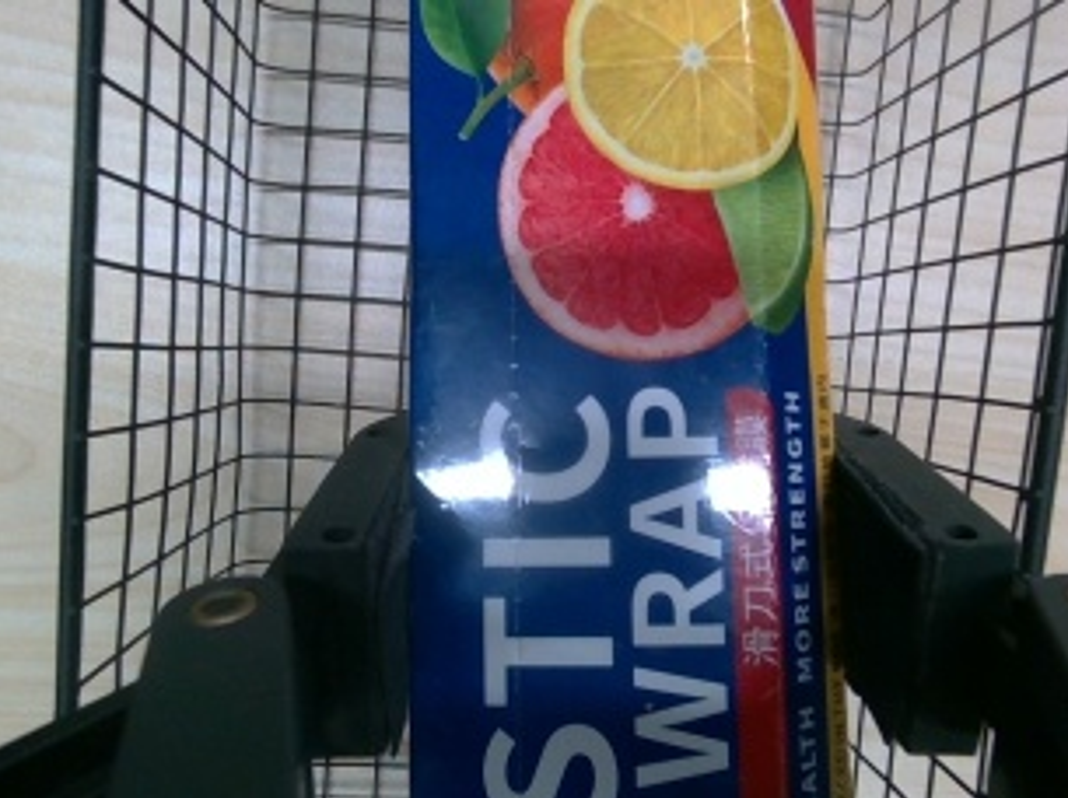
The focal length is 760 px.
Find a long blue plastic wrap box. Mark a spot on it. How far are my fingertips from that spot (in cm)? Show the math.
Where the fingertips would meet: at (607, 470), depth ≈ 11.4 cm
Long blue plastic wrap box: at (614, 523), depth ≈ 8.1 cm
Forward = object depth - fingertip depth = 8.1 - 11.4 = -3.3 cm
Right of the fingertips ≈ -0.2 cm
Down from the fingertips ≈ 0.3 cm
Total distance = sqrt(forward^2 + right^2 + down^2) = sqrt((-3.3)^2 + (-0.2)^2 + 0.3^2) = 3.3 cm
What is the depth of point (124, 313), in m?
0.178
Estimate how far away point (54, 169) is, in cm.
17.5
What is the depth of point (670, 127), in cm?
8.4
